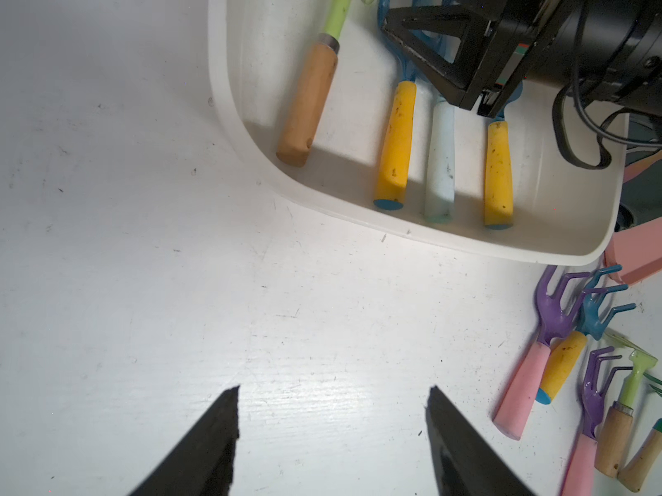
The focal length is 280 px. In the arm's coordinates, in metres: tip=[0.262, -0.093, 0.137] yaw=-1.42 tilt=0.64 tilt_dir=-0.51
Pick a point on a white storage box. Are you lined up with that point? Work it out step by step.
White storage box: at (261, 33)
Going straight down, the gripper lands at: (263, 317)
Gap right in the image ~ -0.004 m
Gap up in the image ~ 0.194 m
Image right, in the arm's axes = (cos(yaw), sin(yaw)) = (cos(-1.42), sin(-1.42)) = (0.150, -0.989)
Image up, in the arm's axes = (-sin(yaw), cos(yaw)) = (0.989, 0.150)
Move = gap right * image right + gap up * image up = -0.004 * (0.150, -0.989) + 0.194 * (0.989, 0.150) = (0.191, 0.033) m
Goal = tip + move = (0.262, -0.093) + (0.191, 0.033) = (0.453, -0.060) m
Distance to move = sqrt(0.191**2 + 0.033**2) = 0.194 m
Lined up (within 0.02 m)? 0.194 >= 0.02, so no
